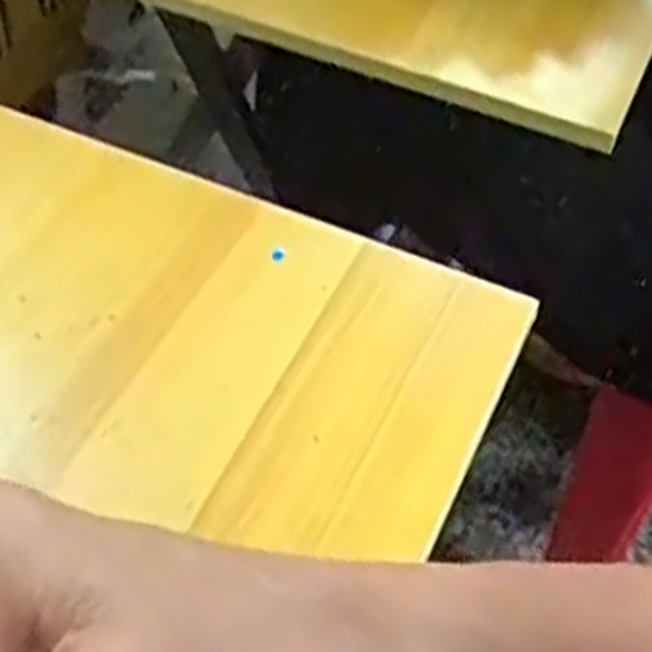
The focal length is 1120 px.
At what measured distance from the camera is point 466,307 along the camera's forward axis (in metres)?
0.427

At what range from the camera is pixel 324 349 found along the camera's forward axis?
16.29 inches

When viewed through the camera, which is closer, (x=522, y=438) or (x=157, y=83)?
(x=522, y=438)

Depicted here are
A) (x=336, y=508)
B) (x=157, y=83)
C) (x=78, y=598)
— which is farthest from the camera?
(x=157, y=83)

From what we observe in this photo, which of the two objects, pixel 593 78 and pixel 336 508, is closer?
pixel 336 508

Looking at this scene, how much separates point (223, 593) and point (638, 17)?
1.548ft

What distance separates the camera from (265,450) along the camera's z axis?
0.401m

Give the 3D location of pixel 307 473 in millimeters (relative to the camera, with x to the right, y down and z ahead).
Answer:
(-6, 50, 394)

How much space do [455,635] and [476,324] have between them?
226 millimetres

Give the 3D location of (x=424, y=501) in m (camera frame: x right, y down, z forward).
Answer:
(0.033, 0.059, 0.387)

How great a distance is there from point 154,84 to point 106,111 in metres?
0.065

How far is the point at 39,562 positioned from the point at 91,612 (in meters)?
0.011

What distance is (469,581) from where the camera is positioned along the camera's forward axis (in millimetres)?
218

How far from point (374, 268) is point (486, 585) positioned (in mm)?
223

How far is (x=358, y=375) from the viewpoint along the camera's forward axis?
0.407 meters

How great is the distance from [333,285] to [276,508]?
91mm

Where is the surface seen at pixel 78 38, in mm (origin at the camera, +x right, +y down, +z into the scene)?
(-288, -334, 1294)

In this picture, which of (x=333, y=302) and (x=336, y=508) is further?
(x=333, y=302)

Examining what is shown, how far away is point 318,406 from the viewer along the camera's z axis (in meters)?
0.404

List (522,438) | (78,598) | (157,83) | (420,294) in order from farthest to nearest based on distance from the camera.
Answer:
(157,83) → (522,438) → (420,294) → (78,598)

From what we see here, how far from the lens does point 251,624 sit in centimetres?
18.6

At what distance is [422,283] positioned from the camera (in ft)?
1.414

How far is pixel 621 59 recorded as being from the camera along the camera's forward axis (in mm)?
549
